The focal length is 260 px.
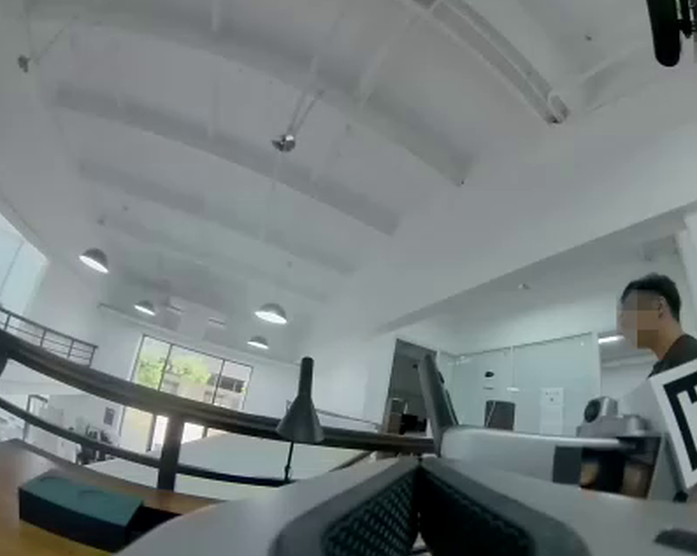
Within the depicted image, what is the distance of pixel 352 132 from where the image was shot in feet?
8.96

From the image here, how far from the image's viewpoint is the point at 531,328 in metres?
3.07

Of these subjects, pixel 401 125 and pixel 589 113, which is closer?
pixel 589 113

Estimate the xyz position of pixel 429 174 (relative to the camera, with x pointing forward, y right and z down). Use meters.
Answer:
(3.065, 0.917, -1.272)

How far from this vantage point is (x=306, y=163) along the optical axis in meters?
3.44

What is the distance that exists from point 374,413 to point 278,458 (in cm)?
193.1

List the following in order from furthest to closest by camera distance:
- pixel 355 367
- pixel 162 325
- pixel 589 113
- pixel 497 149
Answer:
pixel 162 325 > pixel 355 367 > pixel 497 149 > pixel 589 113

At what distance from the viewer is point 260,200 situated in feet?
13.68

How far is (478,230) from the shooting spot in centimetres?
217.6

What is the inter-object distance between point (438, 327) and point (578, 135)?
3.45 m

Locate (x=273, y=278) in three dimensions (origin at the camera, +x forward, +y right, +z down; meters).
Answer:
(5.690, -1.582, -0.022)

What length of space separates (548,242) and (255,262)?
5064 mm

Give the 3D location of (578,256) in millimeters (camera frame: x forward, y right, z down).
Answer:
(1278, 1395, -197)

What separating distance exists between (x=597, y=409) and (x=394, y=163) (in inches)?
130.47

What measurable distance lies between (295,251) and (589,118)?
449.0 cm

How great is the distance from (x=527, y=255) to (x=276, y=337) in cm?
671.3

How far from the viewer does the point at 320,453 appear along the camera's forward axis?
2.13 m

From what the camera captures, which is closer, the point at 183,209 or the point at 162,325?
the point at 183,209

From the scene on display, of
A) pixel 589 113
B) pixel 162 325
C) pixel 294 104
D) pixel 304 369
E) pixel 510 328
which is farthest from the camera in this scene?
pixel 162 325

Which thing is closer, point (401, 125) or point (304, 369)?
point (304, 369)

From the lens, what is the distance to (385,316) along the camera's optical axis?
3257 mm

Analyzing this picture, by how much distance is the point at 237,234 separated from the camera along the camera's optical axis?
4769 mm

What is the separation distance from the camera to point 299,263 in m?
5.17
